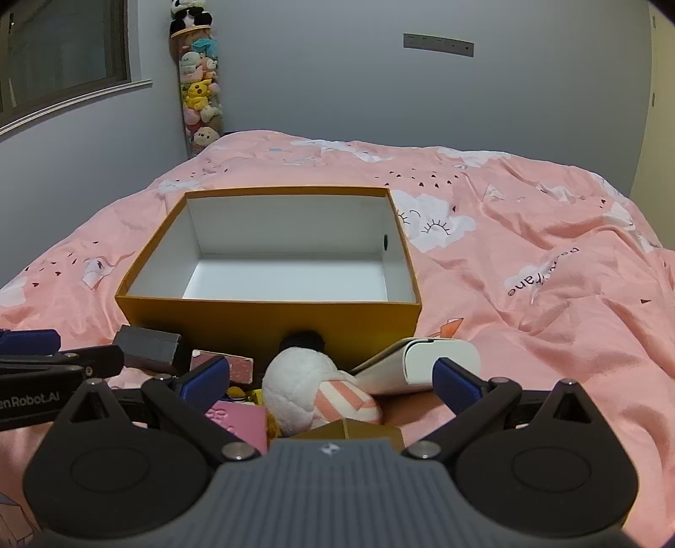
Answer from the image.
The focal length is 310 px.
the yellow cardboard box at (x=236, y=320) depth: 26.6 centimetres
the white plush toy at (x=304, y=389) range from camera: 22.4 centimetres
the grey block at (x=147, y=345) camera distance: 24.6 centimetres
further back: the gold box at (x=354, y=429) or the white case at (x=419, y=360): the white case
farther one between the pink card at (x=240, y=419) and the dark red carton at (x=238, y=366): the dark red carton
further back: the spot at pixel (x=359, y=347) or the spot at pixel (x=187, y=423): the spot at pixel (x=359, y=347)
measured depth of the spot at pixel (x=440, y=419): 17.8 centimetres
